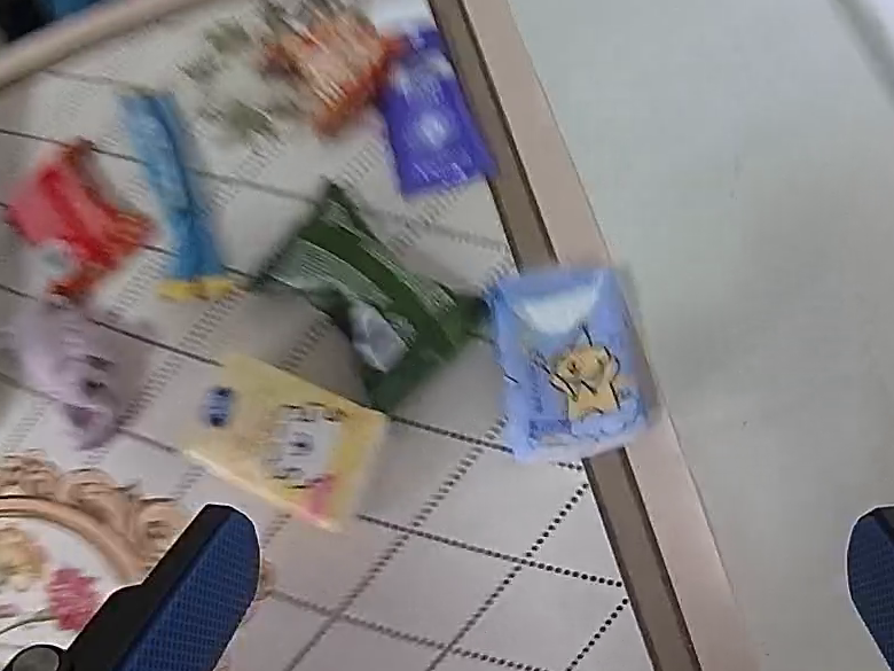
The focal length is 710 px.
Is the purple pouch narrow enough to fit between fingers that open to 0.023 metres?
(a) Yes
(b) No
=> b
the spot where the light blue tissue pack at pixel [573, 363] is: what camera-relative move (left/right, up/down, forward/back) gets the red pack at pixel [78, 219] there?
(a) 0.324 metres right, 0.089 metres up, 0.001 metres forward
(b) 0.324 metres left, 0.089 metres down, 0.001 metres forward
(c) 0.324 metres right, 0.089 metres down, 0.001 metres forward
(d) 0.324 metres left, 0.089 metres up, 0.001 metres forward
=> c
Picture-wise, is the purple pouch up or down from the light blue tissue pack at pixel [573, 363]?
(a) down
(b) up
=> b
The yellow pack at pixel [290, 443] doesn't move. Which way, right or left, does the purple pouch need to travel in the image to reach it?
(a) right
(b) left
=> b
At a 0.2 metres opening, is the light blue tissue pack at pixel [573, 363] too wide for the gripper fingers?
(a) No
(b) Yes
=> a
